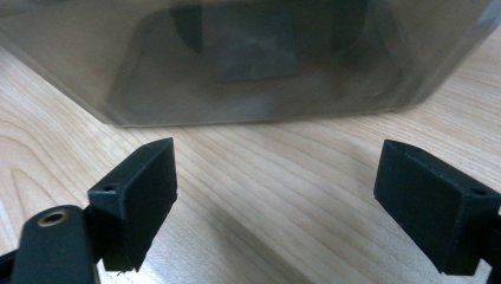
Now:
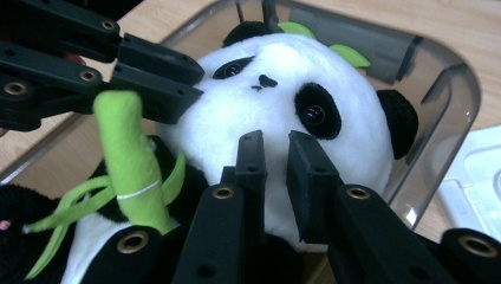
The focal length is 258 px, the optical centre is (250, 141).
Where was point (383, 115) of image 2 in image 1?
out of view
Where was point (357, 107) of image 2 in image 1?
out of view
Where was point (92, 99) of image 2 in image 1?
out of view
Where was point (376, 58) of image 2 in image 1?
out of view
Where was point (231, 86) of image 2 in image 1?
out of view
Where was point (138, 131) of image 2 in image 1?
out of view
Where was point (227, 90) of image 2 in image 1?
out of view
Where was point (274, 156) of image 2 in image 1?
out of view
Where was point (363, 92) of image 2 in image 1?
out of view
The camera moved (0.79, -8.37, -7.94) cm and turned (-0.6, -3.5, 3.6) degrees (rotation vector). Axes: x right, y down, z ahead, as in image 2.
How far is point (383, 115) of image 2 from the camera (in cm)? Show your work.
In image 1: out of view, so can't triangulate
Depth ≈ 11.5 cm
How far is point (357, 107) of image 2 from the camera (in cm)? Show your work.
In image 1: out of view, so can't triangulate
Depth ≈ 10.7 cm
